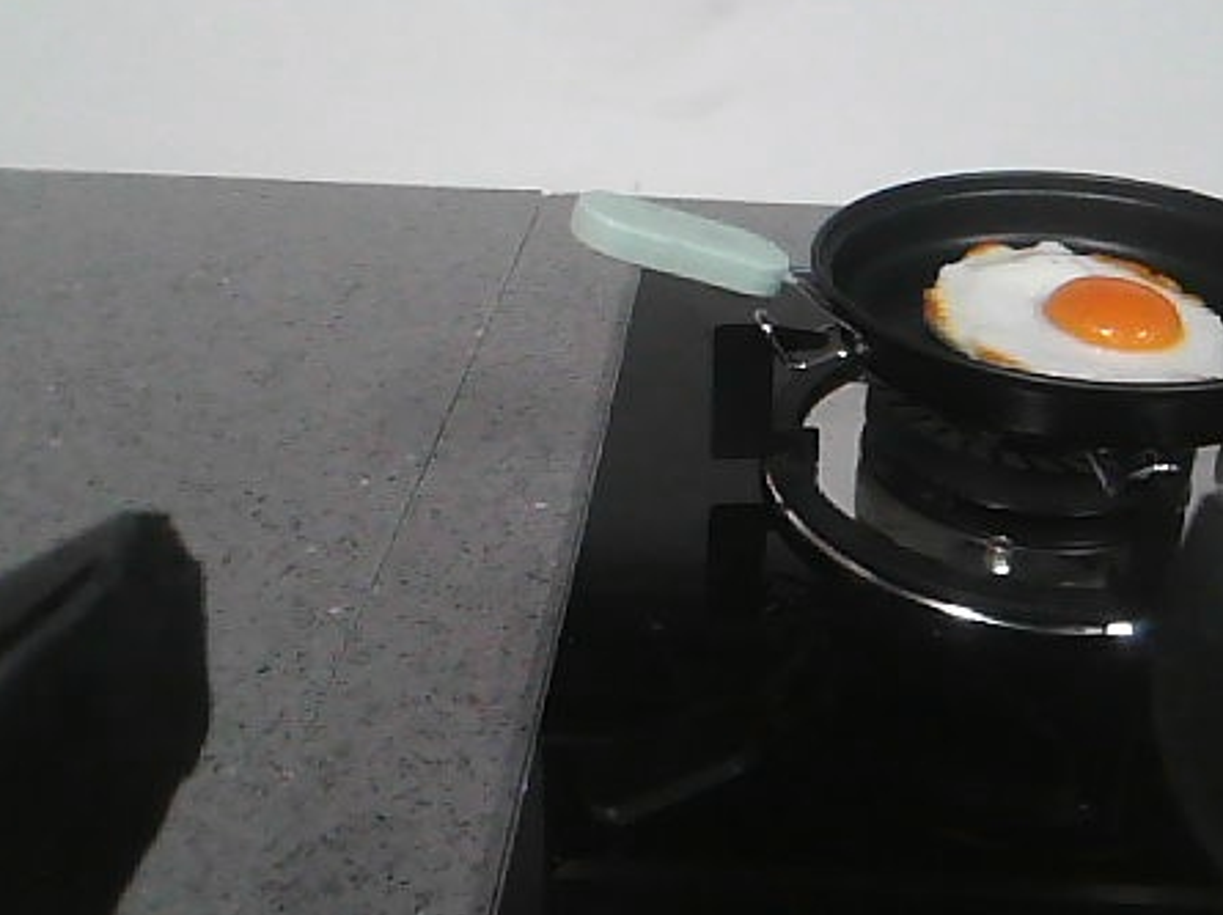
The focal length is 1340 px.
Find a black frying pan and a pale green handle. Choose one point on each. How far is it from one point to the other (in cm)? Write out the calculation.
Black frying pan: pixel (1086, 303), depth ≈ 42.5 cm
Pale green handle: pixel (669, 240), depth ≈ 37.2 cm
Gap in the image plane ≈ 13.0 cm
Depth gap = 42.5 - 37.2 = 5.3 cm
Distance = sqrt(gap in the image plane^2 + depth gap^2) = sqrt(13.0^2 + 5.3^2) = 14.0 cm
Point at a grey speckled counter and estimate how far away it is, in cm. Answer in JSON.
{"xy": [174, 441], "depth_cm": 48.8}
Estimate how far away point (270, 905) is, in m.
0.308
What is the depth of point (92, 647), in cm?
8.6
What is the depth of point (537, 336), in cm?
57.2
